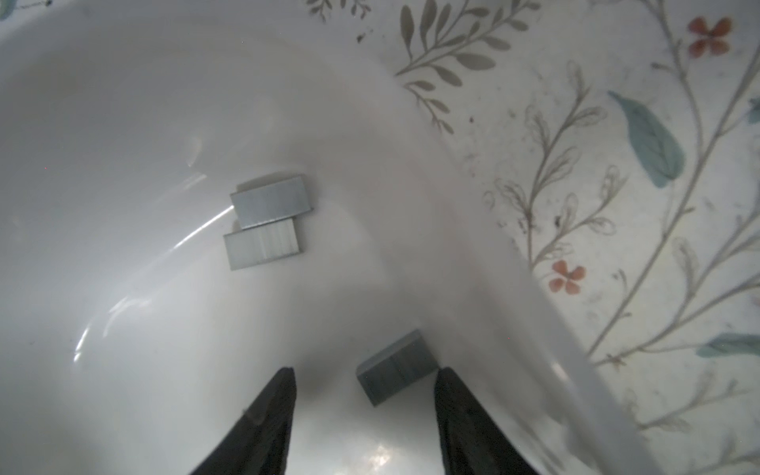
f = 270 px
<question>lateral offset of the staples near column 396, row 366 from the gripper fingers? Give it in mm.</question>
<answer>That's 12 mm to the right.</answer>
